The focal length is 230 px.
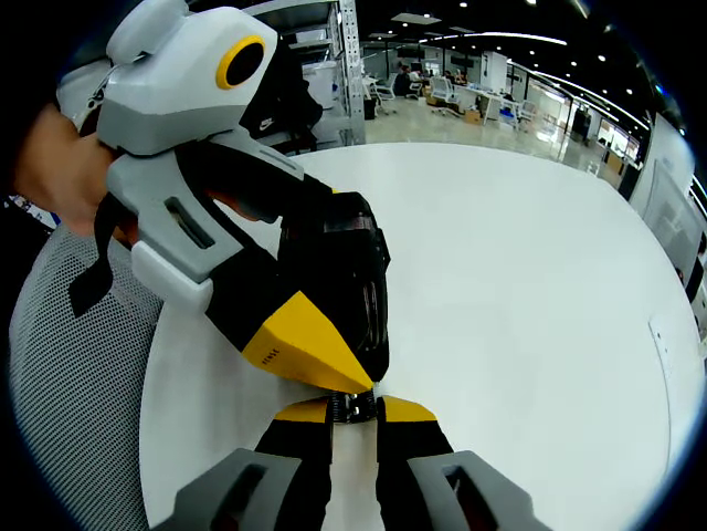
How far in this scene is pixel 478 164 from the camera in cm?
31.7

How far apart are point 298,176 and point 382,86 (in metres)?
4.96

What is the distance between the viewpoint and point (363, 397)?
115 mm

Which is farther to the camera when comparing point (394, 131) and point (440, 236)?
point (394, 131)

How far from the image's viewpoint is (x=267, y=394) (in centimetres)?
13.1

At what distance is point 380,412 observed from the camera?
9.1 centimetres

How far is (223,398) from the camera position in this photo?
0.418ft

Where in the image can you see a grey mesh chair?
[65,365]

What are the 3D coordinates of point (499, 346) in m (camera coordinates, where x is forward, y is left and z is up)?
(0.134, -0.098, -0.045)

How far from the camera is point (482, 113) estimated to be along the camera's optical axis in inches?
108.56

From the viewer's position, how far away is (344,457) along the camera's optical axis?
105mm

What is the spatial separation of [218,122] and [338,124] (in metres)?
0.93

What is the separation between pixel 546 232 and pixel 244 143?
0.30 meters

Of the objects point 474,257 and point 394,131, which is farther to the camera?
point 394,131

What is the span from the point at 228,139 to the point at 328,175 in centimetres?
22.9

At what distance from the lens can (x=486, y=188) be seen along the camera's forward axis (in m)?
0.26

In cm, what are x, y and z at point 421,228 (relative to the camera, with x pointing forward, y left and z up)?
(21.2, -6.1, 5.1)

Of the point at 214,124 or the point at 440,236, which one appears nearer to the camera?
the point at 214,124
